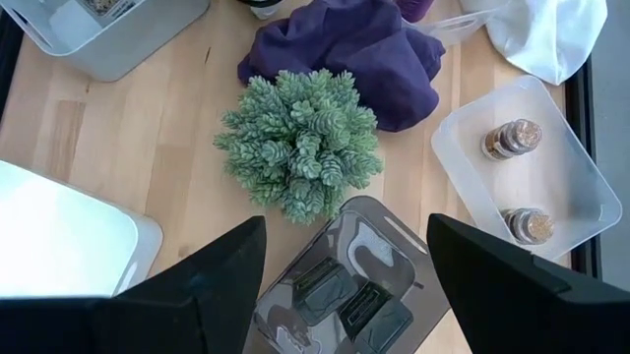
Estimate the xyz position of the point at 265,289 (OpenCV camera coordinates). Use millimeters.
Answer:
(-57, 131, 371)

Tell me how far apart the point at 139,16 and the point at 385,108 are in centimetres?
28.9

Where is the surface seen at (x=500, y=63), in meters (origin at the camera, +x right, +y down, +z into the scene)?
(0.256, -0.157, 0.435)

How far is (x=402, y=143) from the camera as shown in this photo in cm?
40.9

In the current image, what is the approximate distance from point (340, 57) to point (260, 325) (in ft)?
1.04

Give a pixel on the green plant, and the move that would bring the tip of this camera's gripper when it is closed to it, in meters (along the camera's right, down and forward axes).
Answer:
(299,152), offset (-0.022, -0.039, 0.153)

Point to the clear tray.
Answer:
(344,285)

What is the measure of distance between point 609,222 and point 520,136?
131 millimetres

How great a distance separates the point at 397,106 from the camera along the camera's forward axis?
351mm

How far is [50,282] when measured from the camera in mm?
330

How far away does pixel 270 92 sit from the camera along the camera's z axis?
0.29m

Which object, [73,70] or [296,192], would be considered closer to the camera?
[296,192]

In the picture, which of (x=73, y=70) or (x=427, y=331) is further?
(x=73, y=70)

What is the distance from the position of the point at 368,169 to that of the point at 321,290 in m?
0.12

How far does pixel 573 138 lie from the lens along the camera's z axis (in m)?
0.35

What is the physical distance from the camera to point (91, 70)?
0.36 metres

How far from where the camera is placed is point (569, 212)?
1.287 feet

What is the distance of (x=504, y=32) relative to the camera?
16.37 inches

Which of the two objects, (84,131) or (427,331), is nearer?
(427,331)
